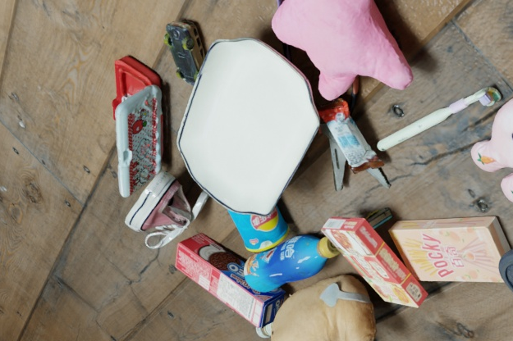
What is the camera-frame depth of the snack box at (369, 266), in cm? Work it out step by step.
Edge pixels: (336, 217), (415, 307)
Real size across the view ≈ 15.9 cm
Size in the image = √((415 - 336)² + (307 - 217)²) = 120 px
Focal length ≈ 750 px
Distance from the camera = focal length × real size / size in the image = 750 × 15.9 / 120 = 99.4 cm
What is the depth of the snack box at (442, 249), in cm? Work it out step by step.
Edge pixels: (397, 248), (511, 248)
Real size across the view ≈ 14.2 cm
Size in the image = 511 - 397 = 114 px
Distance from the camera = focal length × real size / size in the image = 750 × 14.2 / 114 = 93.4 cm
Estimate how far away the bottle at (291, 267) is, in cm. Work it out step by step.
Edge pixels: (246, 282), (331, 243)
Real size across the view ≈ 14.0 cm
Size in the image = √((331 - 246)² + (282 - 243)²) = 94 px
Distance from the camera = focal length × real size / size in the image = 750 × 14.0 / 94 = 111.7 cm
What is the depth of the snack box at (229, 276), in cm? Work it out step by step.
Edge pixels: (178, 243), (275, 315)
Real size across the view ≈ 20.3 cm
Size in the image = √((275 - 178)² + (315 - 243)²) = 121 px
Distance from the camera = focal length × real size / size in the image = 750 × 20.3 / 121 = 125.8 cm
